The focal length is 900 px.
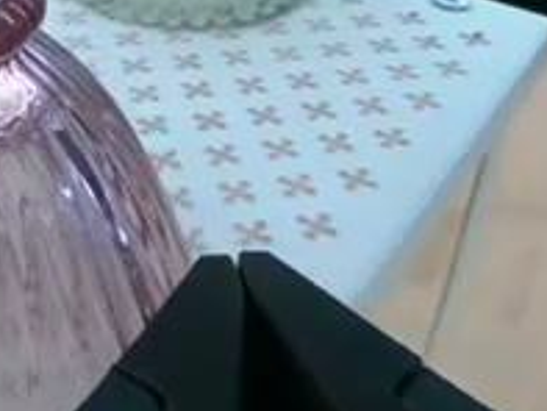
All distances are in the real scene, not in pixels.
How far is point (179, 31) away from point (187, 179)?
0.174 ft

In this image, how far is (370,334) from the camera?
0.085 m

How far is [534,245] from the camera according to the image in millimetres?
375

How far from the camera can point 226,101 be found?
0.184 meters

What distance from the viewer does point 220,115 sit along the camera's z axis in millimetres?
180

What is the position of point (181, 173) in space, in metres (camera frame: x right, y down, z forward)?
(-0.017, -0.006, 0.165)

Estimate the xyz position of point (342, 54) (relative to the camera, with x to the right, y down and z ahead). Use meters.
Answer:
(0.015, -0.034, 0.202)

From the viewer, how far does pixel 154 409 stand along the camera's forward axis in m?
0.068

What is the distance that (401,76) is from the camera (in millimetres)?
198

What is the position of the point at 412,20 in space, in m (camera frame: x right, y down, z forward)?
(0.032, -0.044, 0.217)

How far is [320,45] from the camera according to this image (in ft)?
0.670

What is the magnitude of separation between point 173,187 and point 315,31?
0.066 metres

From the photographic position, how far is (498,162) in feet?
1.361

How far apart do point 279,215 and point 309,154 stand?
19mm

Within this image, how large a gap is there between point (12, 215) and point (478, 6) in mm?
152

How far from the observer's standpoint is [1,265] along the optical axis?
106 mm
